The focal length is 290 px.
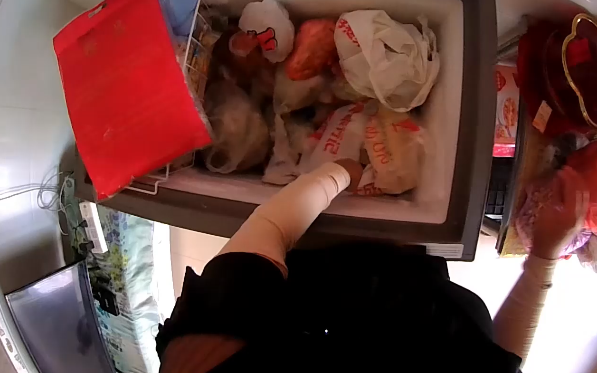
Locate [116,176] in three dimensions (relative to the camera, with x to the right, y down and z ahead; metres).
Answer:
(-0.358, -0.011, 0.492)

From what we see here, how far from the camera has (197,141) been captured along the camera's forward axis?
1.651 ft

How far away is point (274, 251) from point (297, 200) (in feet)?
0.294

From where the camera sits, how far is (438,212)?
0.498m

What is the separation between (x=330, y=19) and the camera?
57.3 cm

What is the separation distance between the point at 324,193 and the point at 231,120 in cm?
38.5

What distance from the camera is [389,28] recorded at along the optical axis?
0.471 metres

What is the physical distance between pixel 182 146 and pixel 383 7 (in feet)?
1.628

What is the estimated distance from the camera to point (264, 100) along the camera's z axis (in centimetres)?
85.4

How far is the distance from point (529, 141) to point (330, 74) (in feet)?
1.741

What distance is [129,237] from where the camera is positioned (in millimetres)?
976

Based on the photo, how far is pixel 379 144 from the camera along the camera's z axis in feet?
1.999

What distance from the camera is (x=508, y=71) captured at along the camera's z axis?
2.463ft

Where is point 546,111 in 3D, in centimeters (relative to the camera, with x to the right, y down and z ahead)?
(58.3, -16.7, 48.9)

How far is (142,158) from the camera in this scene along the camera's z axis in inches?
19.58

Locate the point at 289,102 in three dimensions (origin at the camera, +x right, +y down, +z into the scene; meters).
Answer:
(-0.027, -0.219, 0.747)

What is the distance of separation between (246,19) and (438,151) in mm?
482

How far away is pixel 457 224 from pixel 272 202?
1.005 ft
